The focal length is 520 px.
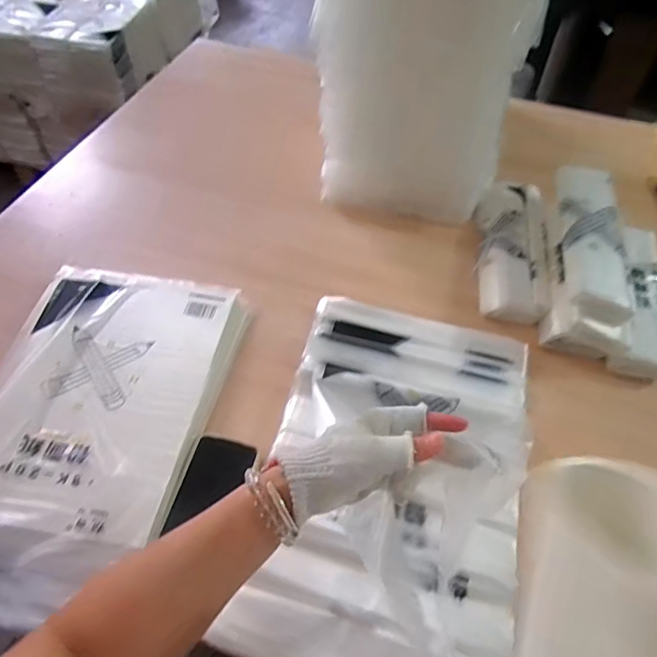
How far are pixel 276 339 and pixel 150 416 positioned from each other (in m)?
0.198

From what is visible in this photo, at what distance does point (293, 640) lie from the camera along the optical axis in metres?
0.531

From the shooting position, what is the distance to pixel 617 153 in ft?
3.573

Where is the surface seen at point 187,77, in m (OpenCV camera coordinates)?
(-0.349, -0.623, 1.299)

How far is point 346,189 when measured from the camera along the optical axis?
3.063 ft

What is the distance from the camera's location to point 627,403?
0.720 meters

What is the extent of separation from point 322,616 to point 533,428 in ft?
1.178

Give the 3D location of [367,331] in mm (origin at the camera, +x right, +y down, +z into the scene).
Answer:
(57, 5, 771)

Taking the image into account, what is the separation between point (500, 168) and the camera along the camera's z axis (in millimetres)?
1044

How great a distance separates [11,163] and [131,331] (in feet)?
6.516

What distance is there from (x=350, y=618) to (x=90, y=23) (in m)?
1.984

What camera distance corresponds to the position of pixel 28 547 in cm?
55.0

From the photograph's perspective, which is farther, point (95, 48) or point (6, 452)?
point (95, 48)

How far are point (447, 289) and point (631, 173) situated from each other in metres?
0.519

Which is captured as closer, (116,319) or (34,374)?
(34,374)

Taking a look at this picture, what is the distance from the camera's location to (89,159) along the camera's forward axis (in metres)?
1.056

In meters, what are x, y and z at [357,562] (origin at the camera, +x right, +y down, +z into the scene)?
(0.031, 0.248, 0.555)

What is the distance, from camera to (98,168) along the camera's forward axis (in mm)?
1063

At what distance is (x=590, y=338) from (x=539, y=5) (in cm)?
43.2

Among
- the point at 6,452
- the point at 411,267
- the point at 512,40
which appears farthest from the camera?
the point at 411,267

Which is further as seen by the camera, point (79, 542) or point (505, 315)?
point (505, 315)

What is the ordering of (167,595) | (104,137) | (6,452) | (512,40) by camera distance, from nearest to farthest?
(167,595) < (6,452) < (512,40) < (104,137)

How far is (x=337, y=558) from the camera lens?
1.829 feet
